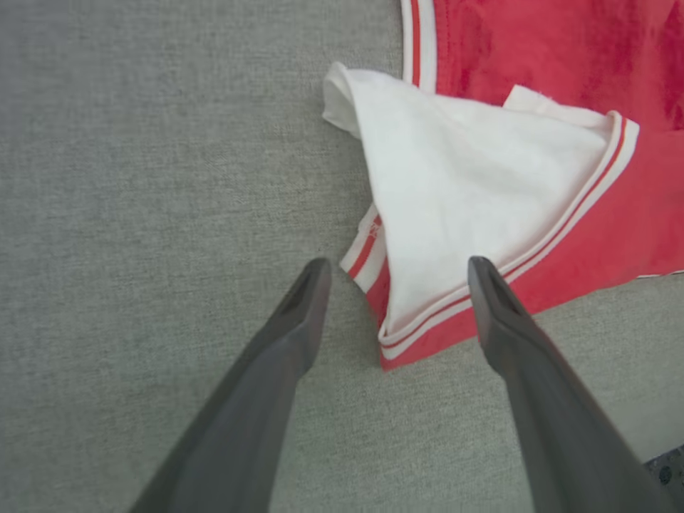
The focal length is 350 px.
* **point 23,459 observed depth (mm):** 136
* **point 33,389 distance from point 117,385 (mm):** 28
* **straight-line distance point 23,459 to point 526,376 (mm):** 176
